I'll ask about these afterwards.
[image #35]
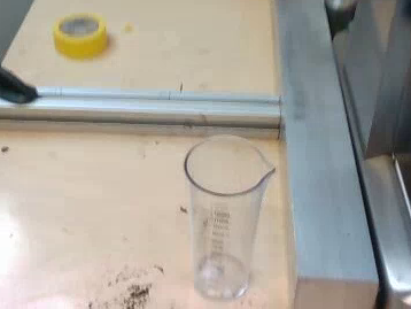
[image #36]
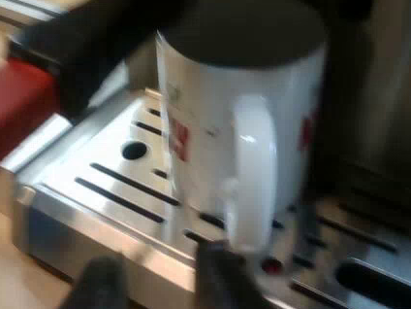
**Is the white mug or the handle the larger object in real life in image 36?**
The white mug.

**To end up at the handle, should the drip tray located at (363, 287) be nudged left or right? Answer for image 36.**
Left.

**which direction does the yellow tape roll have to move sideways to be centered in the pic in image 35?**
Right.

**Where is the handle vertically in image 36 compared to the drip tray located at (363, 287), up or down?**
Up.

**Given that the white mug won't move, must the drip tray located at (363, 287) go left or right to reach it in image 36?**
Left.

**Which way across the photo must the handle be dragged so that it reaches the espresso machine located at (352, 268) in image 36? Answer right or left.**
Right.

